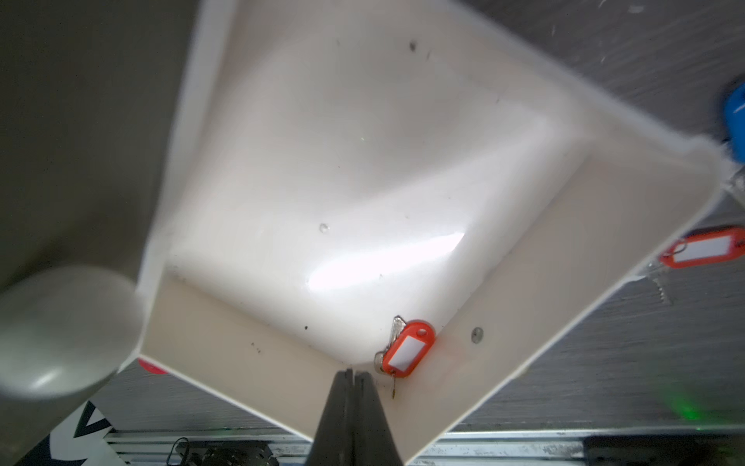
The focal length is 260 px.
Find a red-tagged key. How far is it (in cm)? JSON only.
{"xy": [415, 340], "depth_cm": 17.7}
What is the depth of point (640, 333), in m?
0.216
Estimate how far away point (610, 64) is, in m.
0.160
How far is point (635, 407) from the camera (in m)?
0.243
